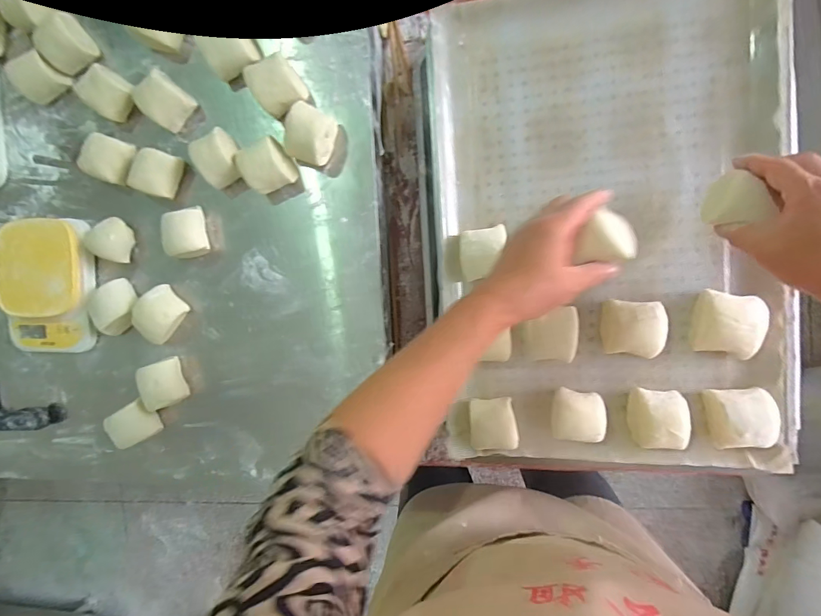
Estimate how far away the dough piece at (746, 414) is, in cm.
43.4
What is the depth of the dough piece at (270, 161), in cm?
49.9
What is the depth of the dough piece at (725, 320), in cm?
43.5
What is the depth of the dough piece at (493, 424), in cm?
49.6
